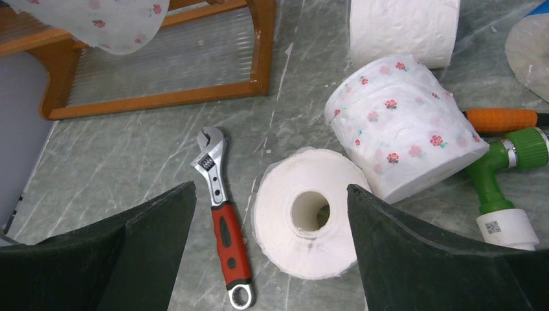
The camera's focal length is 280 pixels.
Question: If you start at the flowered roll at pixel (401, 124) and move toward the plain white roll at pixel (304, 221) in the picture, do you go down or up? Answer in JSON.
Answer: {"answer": "down"}

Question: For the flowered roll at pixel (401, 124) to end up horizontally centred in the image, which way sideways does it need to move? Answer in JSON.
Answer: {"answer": "left"}

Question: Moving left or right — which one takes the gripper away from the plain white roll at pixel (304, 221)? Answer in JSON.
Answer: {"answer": "left"}

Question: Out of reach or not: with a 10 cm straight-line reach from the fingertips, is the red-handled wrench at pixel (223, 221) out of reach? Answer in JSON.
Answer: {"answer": true}

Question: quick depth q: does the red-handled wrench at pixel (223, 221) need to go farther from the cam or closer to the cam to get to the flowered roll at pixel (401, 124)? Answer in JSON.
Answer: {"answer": "closer"}

